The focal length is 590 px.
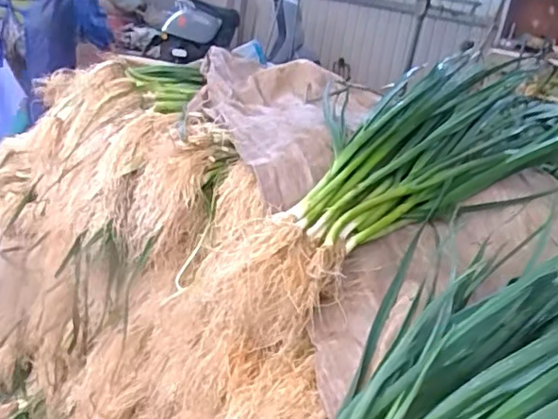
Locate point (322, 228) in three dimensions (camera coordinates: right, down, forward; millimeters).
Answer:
(48, 21, 639)

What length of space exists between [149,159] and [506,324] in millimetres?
519

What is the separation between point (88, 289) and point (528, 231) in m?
0.737

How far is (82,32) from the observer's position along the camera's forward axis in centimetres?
235.9

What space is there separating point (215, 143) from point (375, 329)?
0.359 meters

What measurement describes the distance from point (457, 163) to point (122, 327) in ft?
1.831

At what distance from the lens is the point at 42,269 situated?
50.97 inches

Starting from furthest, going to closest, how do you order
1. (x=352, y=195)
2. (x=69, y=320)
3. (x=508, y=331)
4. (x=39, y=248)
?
(x=39, y=248)
(x=69, y=320)
(x=352, y=195)
(x=508, y=331)

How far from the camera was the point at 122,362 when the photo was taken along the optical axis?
34.09 inches

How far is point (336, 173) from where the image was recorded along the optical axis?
691 millimetres

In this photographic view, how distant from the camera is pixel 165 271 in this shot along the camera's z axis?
860 mm

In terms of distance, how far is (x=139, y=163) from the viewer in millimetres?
834

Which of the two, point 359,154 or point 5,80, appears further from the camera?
point 5,80

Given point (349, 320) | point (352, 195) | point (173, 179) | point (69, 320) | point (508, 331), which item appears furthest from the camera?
point (69, 320)

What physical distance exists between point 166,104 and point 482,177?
0.597m

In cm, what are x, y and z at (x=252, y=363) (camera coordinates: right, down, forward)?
(-2.9, 16.6, 63.2)

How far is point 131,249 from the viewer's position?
865 mm

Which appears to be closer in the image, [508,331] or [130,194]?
[508,331]

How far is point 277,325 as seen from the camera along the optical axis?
59.8 centimetres

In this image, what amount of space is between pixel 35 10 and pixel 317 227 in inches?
81.07

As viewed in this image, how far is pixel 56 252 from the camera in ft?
4.061

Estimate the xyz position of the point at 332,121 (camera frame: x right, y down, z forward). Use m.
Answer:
(0.075, -0.124, 0.825)

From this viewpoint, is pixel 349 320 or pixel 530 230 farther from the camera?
pixel 530 230
